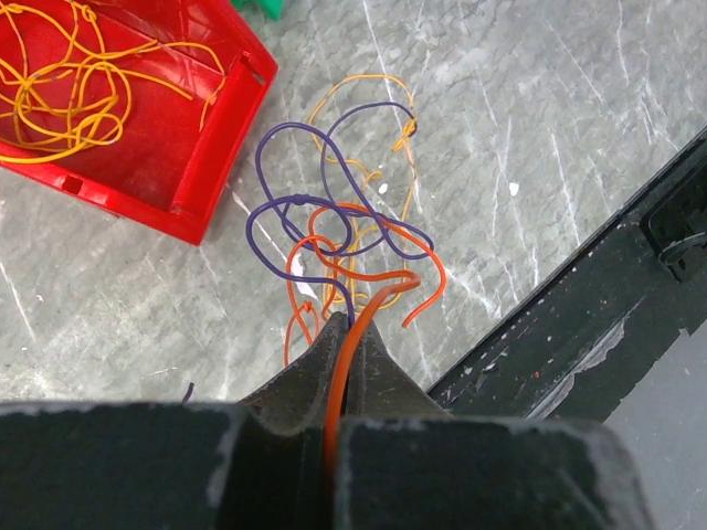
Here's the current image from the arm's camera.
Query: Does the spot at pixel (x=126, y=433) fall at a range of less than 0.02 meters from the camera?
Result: nope
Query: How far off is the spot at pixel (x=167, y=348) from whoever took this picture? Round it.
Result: roughly 0.30 meters
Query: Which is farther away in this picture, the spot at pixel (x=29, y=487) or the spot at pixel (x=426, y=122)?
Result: the spot at pixel (x=426, y=122)
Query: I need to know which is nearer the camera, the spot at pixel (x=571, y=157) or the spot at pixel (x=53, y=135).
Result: the spot at pixel (x=53, y=135)
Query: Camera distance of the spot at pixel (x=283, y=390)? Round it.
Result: roughly 0.09 meters
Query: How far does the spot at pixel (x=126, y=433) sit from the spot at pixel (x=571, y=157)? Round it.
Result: roughly 0.41 meters
